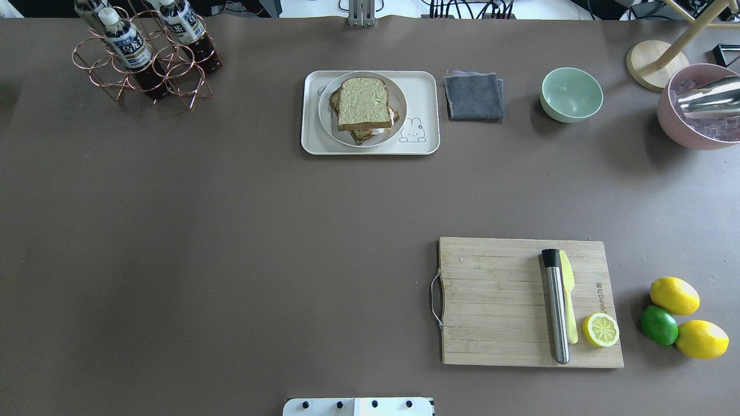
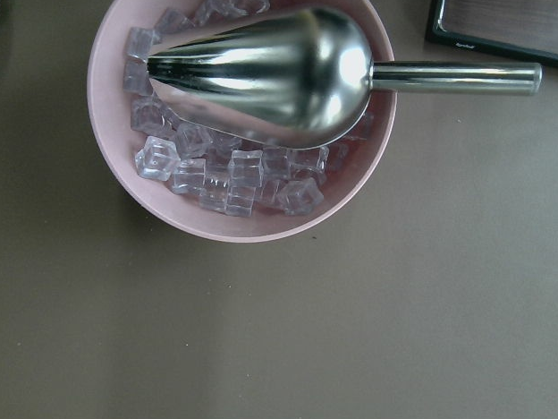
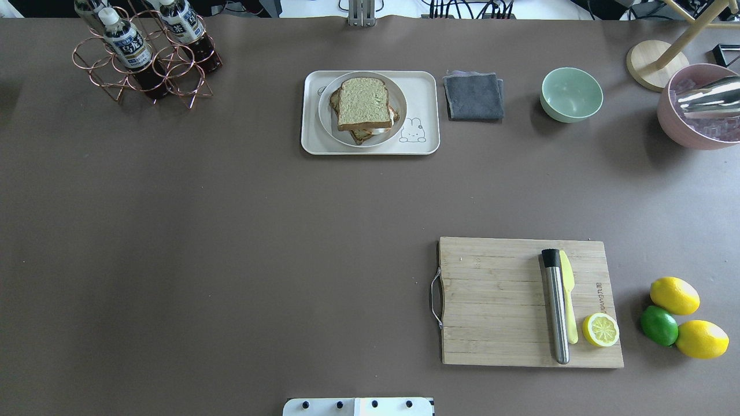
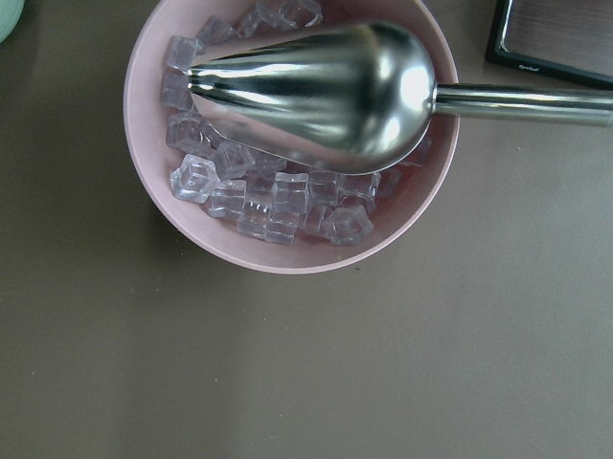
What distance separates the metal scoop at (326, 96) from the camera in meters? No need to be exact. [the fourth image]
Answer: 0.25 m
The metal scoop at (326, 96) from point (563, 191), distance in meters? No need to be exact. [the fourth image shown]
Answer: 0.24 m
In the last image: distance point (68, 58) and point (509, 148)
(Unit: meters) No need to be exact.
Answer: 0.37 m
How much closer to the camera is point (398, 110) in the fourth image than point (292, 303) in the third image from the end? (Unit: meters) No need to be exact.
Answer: 0.12 m
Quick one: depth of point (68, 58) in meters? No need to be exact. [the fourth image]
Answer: 0.36 m
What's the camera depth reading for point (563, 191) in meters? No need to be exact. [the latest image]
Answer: 0.36 m
